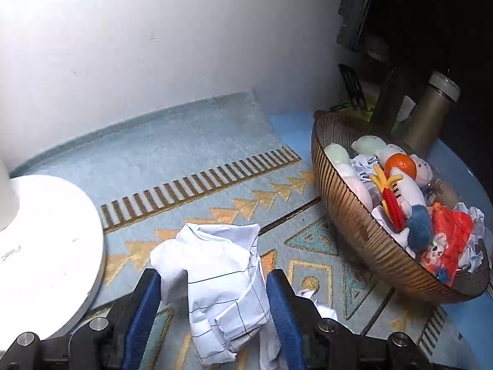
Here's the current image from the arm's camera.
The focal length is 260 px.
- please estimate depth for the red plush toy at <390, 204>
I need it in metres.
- 0.172 meters
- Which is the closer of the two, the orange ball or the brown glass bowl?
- the brown glass bowl
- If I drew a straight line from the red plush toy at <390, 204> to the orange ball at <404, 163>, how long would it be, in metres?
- 0.077 meters
